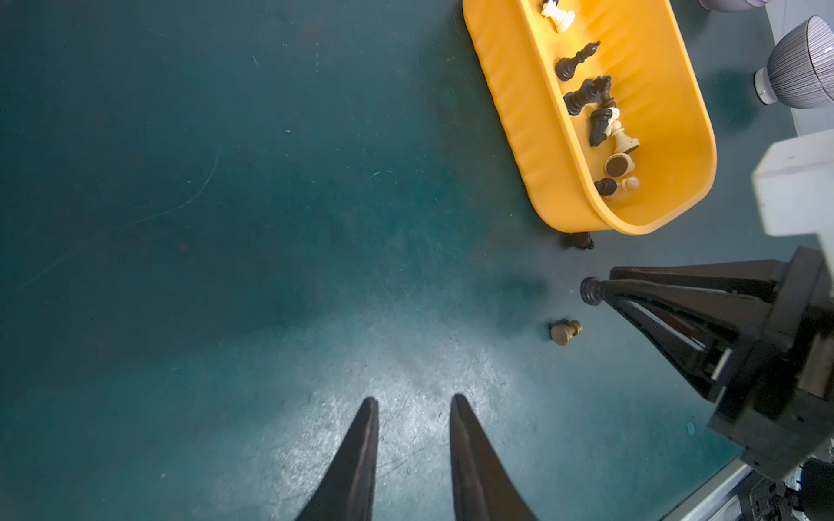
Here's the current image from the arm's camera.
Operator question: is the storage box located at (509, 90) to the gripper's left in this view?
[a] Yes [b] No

b

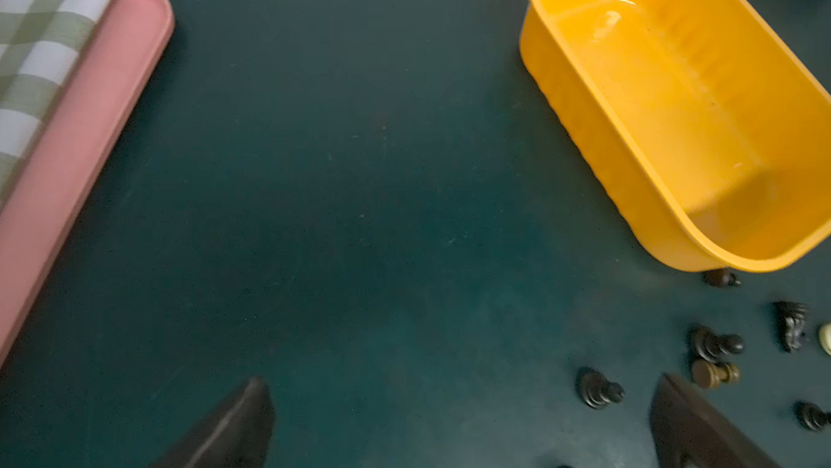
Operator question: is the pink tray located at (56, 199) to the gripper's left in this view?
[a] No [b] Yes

b

